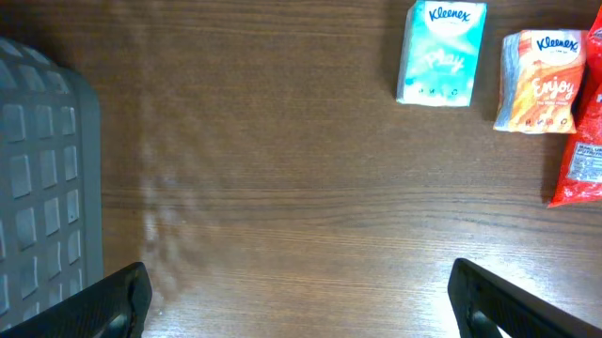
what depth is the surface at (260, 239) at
Around 30.0 cm.
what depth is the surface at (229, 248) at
Around 30.4 cm.
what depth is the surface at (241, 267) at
Around 30.7 cm.
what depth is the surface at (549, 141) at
Around 26.1 cm.
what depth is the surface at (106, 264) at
Around 31.9 cm.
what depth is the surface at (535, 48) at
Around 21.8 cm.
